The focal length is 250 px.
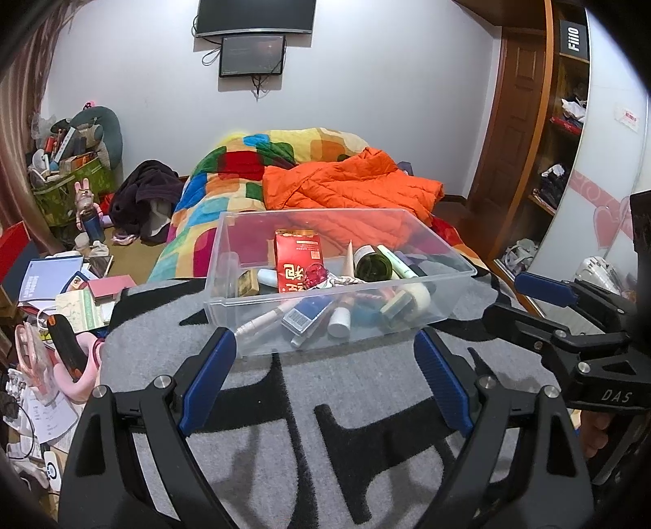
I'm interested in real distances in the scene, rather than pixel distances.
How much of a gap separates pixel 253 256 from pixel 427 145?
2098 mm

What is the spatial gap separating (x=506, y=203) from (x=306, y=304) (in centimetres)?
230.3

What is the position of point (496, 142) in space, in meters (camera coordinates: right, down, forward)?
(1.577, -1.111, 1.709)

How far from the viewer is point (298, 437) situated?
0.151 metres

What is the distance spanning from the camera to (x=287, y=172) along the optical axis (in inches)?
26.95

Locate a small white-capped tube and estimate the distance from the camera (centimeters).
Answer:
(340, 322), 20.8 centimeters

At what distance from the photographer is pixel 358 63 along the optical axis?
4.324 feet

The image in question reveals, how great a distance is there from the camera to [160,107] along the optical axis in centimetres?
113.5

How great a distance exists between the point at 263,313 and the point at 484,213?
2.485 m

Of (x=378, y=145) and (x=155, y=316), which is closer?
(x=155, y=316)

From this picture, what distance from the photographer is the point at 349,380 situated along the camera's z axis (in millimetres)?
199

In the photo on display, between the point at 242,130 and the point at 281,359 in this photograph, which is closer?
the point at 281,359

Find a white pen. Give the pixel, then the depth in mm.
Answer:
(265,322), 182 mm

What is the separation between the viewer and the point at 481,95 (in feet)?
5.262

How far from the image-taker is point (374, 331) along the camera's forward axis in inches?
9.12

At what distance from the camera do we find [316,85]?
1377 mm

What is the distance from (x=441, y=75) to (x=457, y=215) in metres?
1.311

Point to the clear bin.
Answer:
(252, 346)

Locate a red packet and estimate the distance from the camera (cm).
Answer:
(298, 261), 28.4 cm

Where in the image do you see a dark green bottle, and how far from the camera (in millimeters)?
(372,265), 271 millimeters

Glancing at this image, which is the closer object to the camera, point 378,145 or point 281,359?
point 281,359

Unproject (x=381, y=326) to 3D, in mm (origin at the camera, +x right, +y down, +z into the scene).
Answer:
(53, 61, 231)

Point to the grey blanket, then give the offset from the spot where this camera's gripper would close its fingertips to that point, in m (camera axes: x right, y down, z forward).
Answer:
(326, 391), offset (0.001, 0.072, 0.058)
